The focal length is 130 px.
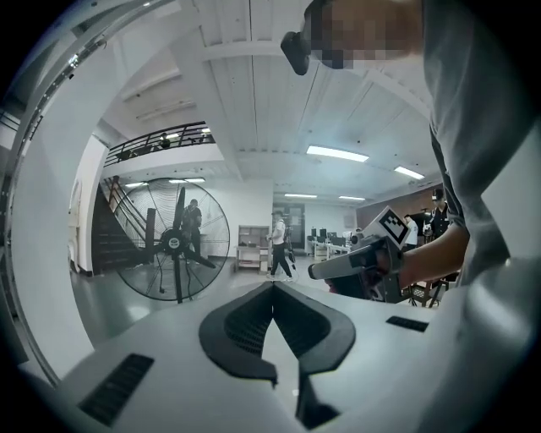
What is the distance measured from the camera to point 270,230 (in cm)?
359.2

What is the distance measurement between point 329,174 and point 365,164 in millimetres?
1064

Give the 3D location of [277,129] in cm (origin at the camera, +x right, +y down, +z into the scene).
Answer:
(13.3, -155.9, 201.6)

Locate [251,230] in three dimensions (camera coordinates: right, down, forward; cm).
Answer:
(-53.3, 38.3, 357.5)

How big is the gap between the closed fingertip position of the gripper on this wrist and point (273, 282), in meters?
0.01

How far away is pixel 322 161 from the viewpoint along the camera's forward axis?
290.3cm

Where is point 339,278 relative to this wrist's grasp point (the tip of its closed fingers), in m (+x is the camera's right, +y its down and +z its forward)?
(0.106, 0.048, 0.073)

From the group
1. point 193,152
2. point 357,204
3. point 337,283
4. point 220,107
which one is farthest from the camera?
point 357,204

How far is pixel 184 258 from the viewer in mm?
734

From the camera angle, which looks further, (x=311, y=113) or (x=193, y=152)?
(x=193, y=152)

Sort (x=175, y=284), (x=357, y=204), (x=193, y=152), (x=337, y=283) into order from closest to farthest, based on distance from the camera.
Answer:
(x=337, y=283), (x=175, y=284), (x=193, y=152), (x=357, y=204)

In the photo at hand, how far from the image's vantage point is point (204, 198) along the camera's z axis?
80.0 centimetres

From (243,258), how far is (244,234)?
681 mm

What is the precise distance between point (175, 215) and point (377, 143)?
339.0 centimetres

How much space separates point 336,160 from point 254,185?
7.771ft

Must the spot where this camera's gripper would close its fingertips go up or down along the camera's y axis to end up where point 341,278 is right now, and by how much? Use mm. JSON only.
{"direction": "down", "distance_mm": 48}

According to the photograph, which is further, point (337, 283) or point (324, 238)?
point (324, 238)

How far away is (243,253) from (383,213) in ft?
11.87

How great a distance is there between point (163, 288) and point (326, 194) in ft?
16.54

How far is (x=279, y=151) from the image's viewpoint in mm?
2687

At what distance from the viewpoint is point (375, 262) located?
161mm

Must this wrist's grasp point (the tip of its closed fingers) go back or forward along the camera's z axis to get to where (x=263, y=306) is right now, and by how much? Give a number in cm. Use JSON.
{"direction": "back", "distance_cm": 2.0}

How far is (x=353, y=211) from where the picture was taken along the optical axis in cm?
496.2

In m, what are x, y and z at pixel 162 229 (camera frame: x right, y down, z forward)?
(-0.631, 0.074, 0.617)

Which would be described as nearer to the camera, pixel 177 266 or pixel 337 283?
pixel 337 283

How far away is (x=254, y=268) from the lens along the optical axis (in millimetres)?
3514

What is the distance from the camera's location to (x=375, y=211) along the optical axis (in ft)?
13.98
